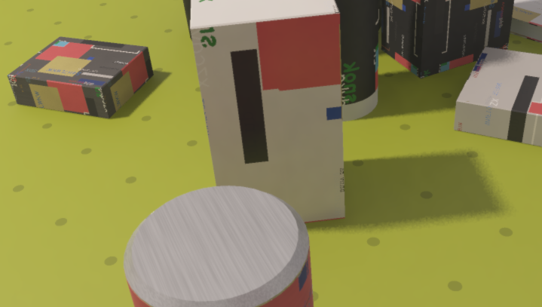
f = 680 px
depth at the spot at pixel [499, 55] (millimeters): 540
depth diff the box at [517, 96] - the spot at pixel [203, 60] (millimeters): 125
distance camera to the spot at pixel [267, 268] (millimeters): 254
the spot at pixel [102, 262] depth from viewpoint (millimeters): 423
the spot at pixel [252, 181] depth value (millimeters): 413
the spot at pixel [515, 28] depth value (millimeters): 621
